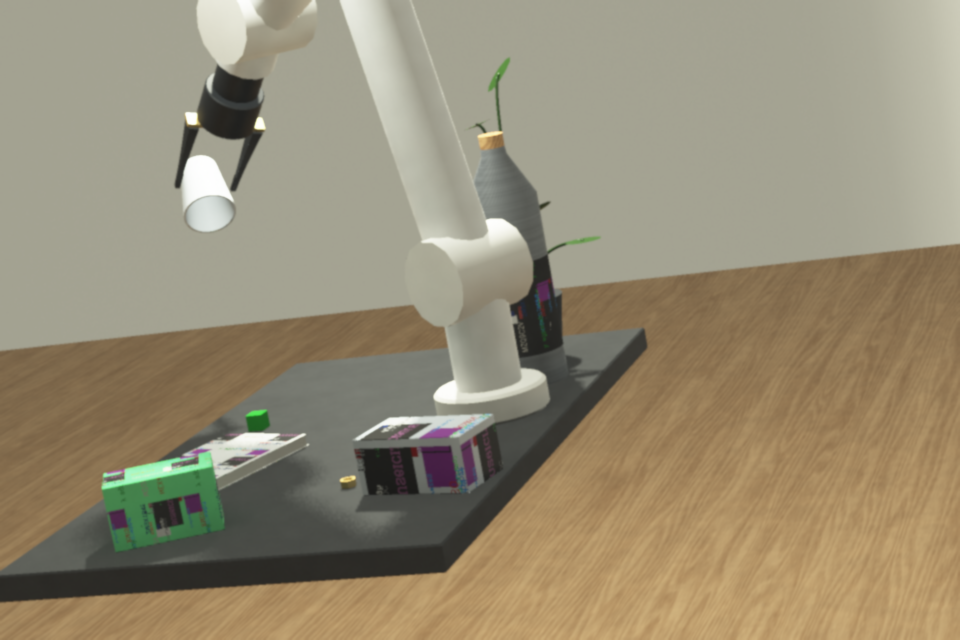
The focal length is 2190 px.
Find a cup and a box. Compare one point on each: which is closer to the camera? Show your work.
Cup: pixel (205, 197), depth ≈ 296.4 cm
Box: pixel (162, 502), depth ≈ 229.7 cm
Depths: 229.7 < 296.4
Answer: box
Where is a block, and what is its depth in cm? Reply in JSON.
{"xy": [257, 421], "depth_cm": 271.4}
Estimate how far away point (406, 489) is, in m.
2.317
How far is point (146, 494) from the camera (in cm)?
229.3
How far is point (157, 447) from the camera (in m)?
6.099
